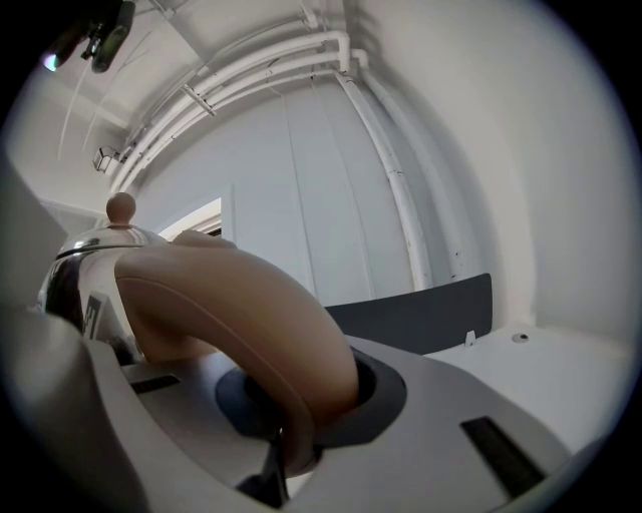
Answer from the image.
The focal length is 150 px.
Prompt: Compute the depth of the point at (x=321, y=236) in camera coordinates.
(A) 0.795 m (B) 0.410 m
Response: (A)

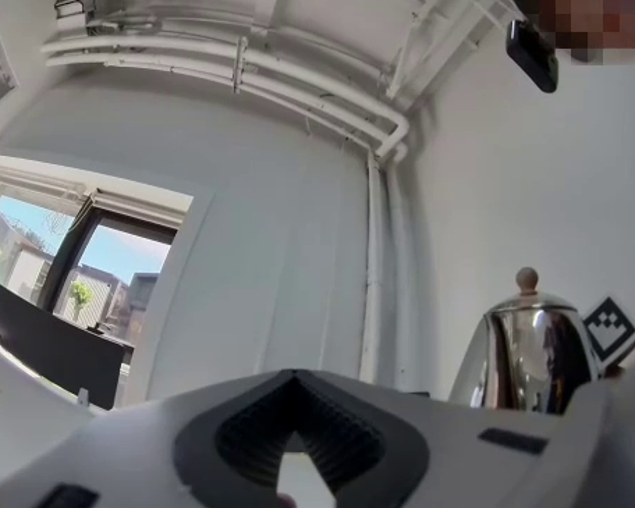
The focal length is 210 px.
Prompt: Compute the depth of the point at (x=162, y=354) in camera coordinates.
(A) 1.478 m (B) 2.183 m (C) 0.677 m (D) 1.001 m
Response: (C)

